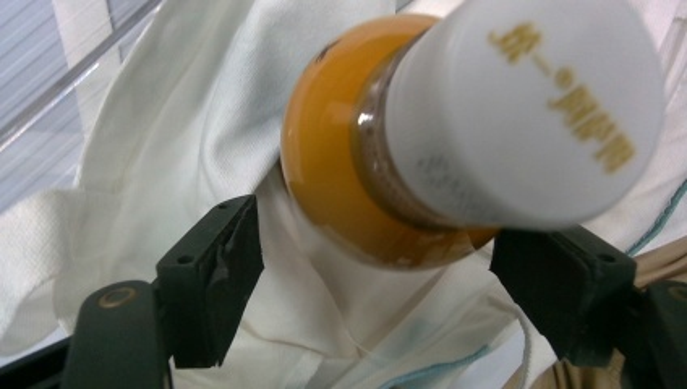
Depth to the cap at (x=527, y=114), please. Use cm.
4.1 cm or so.
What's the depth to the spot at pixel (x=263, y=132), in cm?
About 13.6 cm.
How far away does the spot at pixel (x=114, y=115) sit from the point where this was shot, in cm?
That's 11.8 cm.
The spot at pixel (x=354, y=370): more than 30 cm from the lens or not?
No.
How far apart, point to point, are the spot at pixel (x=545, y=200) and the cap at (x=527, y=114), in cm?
Just about 1.0 cm.
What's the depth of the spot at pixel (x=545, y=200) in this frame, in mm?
Roughly 42 mm from the viewpoint.
